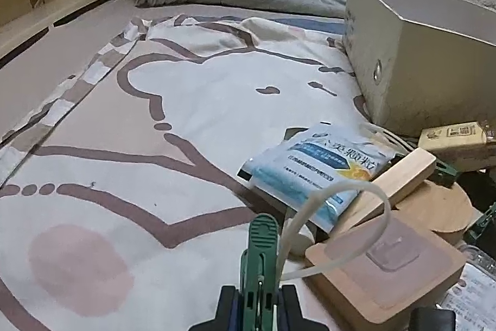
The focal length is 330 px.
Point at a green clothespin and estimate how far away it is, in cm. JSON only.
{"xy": [259, 257], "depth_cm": 11.3}
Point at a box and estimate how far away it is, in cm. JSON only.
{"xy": [434, 58], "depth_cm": 23.2}
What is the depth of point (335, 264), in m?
0.165
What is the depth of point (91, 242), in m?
0.167
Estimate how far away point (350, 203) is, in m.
0.198
